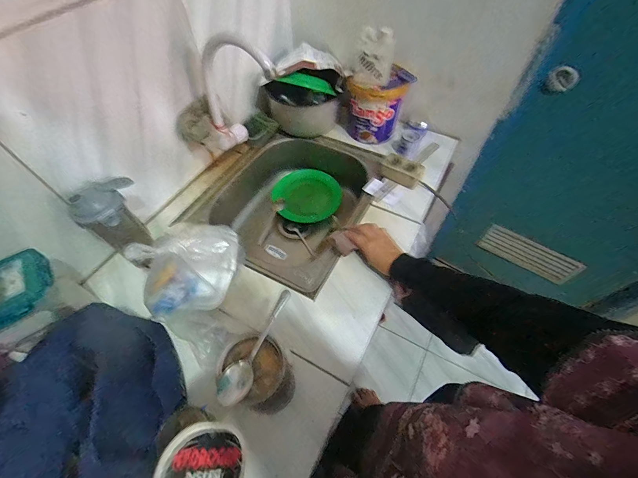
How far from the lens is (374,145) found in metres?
0.868

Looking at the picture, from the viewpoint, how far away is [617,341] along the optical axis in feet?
0.702

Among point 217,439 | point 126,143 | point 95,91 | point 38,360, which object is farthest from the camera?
point 126,143

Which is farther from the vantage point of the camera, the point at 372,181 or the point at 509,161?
the point at 509,161

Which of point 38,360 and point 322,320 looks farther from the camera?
point 322,320

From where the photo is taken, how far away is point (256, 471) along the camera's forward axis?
45.2cm

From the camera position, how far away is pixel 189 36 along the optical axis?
2.029ft

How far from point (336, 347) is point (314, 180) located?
1.873 feet

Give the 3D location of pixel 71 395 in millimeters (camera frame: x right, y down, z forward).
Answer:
(-312, 198, 368)

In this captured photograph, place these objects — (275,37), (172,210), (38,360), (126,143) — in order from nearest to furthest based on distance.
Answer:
(38,360)
(126,143)
(172,210)
(275,37)

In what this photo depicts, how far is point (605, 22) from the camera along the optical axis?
1.397ft

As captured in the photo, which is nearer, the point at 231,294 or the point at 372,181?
the point at 231,294

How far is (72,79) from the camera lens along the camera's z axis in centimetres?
46.8

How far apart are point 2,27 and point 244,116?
52.7cm

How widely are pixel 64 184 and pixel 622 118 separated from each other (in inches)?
34.64

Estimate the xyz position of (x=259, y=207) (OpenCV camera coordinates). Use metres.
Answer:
(-0.188, -0.098, 0.921)

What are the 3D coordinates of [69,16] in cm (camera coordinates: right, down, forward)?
(-37.0, -33.0, 43.2)

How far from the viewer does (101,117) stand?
533 mm

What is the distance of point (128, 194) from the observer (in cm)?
64.7

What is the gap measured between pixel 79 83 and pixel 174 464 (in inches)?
22.64

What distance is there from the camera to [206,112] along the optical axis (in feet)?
2.280

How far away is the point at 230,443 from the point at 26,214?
0.536m

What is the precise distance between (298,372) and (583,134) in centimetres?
67.1
